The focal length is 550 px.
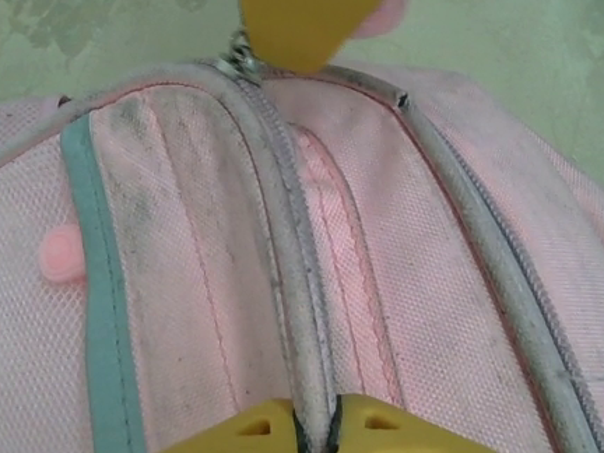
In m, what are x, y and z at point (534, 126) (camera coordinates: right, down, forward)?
(0.114, -0.049, 0.264)

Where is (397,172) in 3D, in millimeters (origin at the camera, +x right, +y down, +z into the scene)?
(21, -12, 121)

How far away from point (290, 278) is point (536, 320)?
0.05 metres

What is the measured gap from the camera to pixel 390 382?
0.346ft

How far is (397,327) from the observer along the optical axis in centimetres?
11.0

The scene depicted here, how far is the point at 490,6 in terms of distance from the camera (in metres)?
0.30

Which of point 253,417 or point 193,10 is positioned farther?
point 193,10

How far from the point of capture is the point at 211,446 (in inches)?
2.91

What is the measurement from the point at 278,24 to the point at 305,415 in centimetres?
6.3

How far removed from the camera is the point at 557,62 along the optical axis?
27.7 centimetres

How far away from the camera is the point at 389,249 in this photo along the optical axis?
0.12 m

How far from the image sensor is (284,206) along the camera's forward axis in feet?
0.32

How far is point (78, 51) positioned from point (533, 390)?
1.123ft

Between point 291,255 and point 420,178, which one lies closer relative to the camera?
point 291,255

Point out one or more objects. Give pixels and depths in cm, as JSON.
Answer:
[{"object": "backpack", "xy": [457, 297], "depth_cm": 11.1}]

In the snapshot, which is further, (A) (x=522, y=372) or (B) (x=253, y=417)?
(A) (x=522, y=372)

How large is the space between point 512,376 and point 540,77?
21.6cm

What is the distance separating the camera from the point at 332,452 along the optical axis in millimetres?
74
